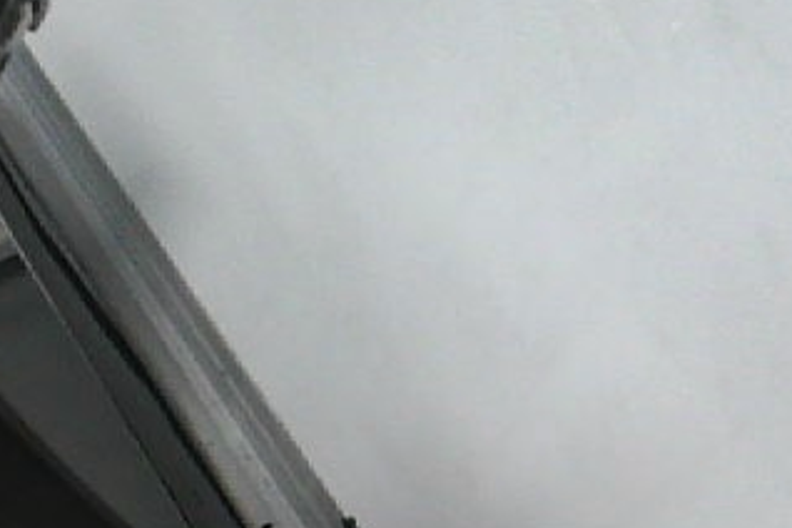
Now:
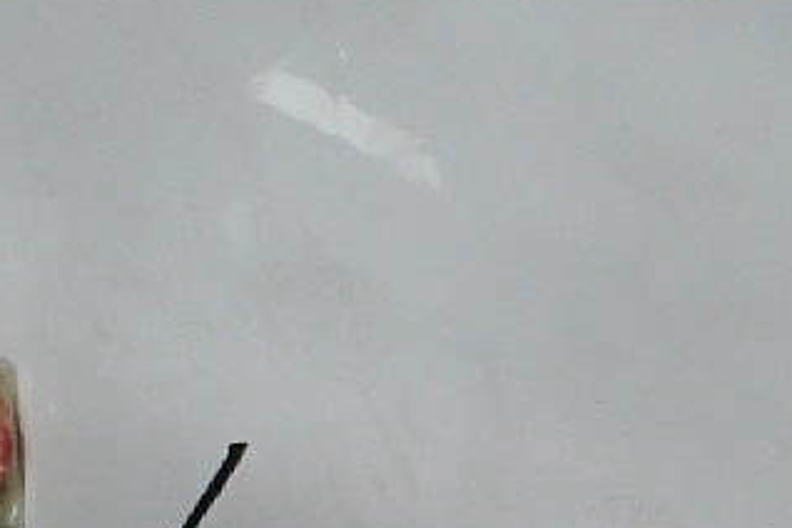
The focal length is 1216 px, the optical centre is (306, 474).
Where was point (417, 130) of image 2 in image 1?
out of view
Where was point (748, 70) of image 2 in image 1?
out of view
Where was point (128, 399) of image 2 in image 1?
[719, 132]
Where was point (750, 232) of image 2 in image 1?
out of view
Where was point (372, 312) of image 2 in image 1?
out of view
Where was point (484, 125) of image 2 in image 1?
out of view
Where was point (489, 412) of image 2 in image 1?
out of view
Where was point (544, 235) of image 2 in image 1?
out of view
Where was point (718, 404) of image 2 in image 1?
out of view
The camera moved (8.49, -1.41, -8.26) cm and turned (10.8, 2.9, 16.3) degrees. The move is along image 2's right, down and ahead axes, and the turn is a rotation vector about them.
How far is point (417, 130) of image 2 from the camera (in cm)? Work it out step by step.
Same point in image 1: out of view, so can't triangulate
Estimated depth ≈ 23.6 cm
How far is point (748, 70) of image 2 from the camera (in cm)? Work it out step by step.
Same point in image 1: out of view, so can't triangulate
Estimated depth ≈ 20.0 cm
